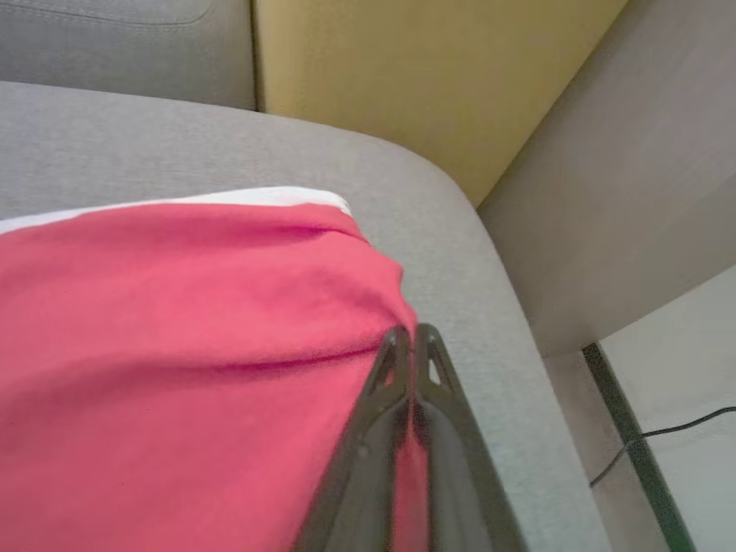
depth of the spot at (565, 152)
a: 45.4 centimeters
b: 72.8 centimeters
a
Checking: how far is the spot at (416, 76) from my camera right now?
a: 21.5 centimeters
b: 35.4 centimeters
c: 58.0 centimeters
b
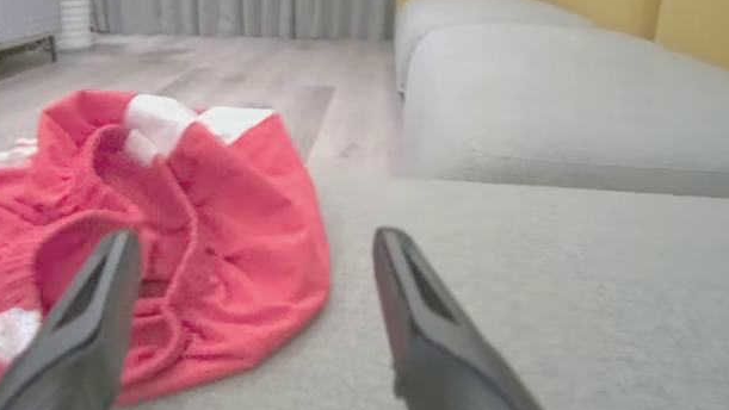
depth of the spot at (378, 38)
a: 536.0 centimeters
b: 376.7 centimeters
c: 264.8 centimeters
b
Checking: how far is the spot at (162, 16) from my camera right now?
a: 1291.7 centimeters
b: 691.4 centimeters
c: 370.1 centimeters
d: 2413.2 centimeters
c
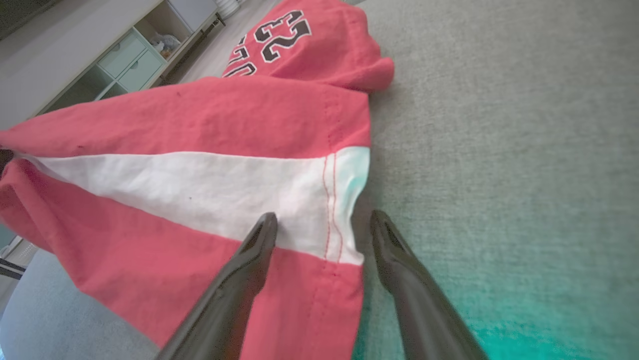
depth of the shorts seen at (175, 115)
a: 12.6 centimeters
b: 18.9 centimeters
a
Checking: how far is the spot at (520, 29) from my camera right now?
a: 21.6 centimeters
b: 11.8 centimeters
b
